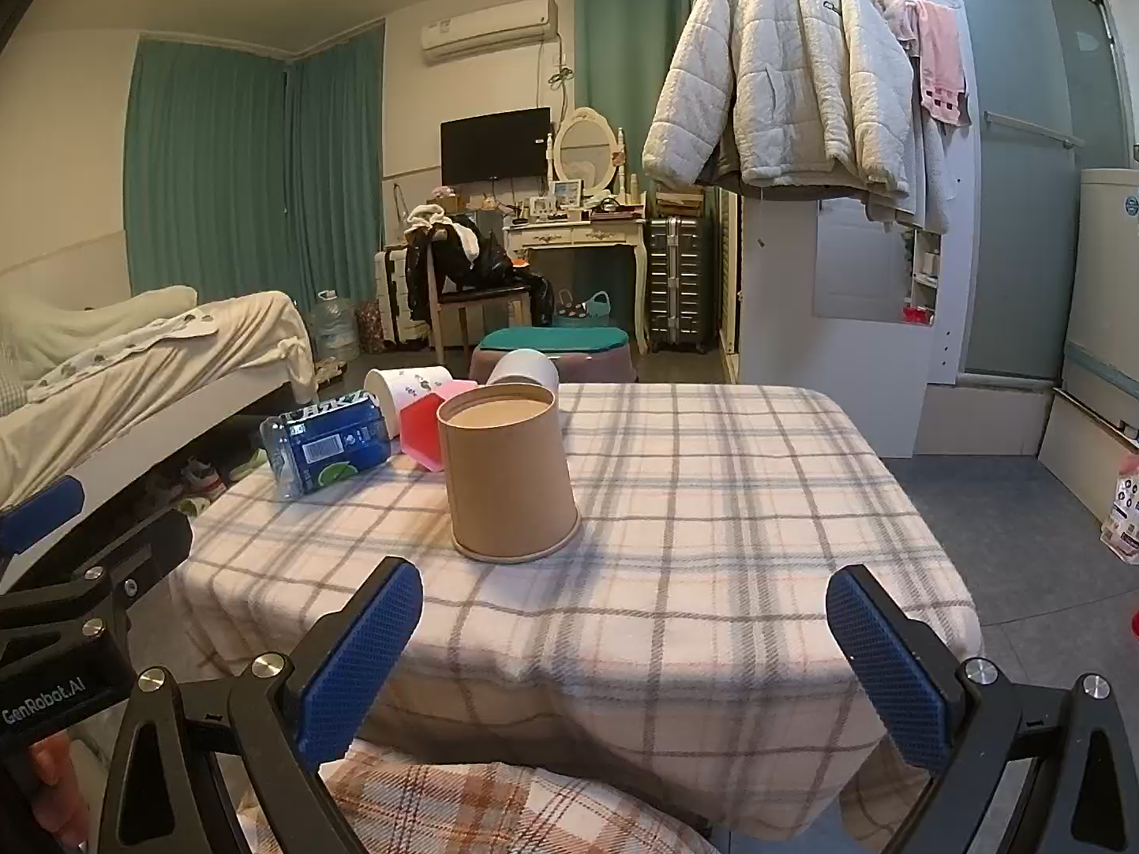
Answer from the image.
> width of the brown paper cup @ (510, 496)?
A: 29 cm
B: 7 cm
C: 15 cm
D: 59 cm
B
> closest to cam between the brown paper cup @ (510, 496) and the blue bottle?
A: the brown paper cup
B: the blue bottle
A
